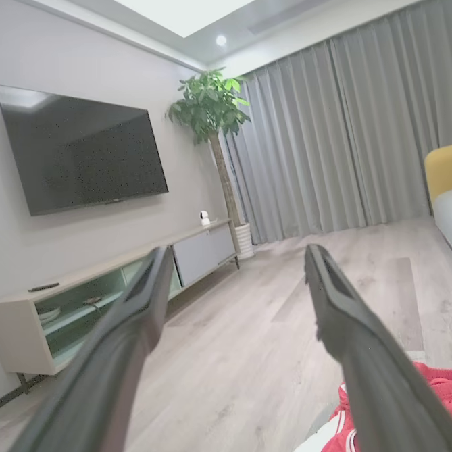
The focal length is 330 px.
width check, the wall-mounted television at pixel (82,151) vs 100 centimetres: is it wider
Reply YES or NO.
NO

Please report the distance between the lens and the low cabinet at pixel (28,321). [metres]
1.472 metres

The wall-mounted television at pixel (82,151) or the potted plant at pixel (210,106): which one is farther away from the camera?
the potted plant

